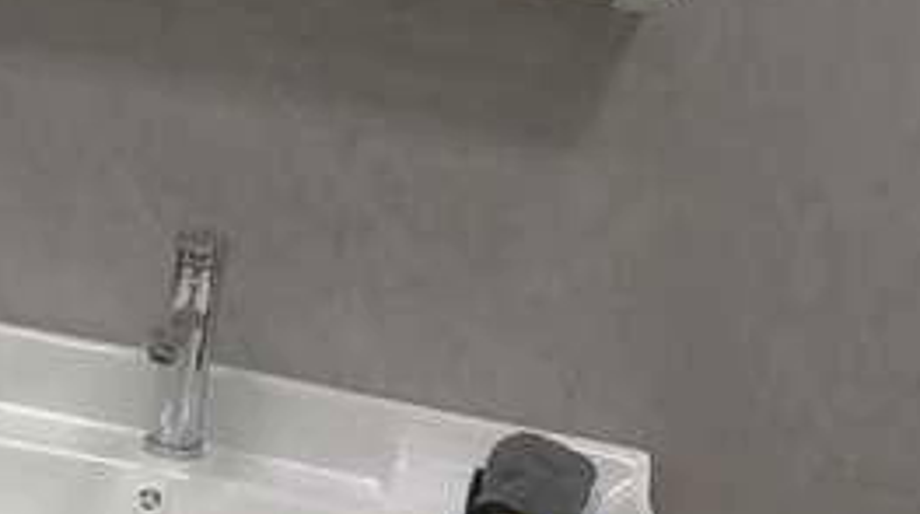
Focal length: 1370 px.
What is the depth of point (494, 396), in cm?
119.9
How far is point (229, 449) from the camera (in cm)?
119.3
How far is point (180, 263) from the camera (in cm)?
111.0
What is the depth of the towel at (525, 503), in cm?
110.3
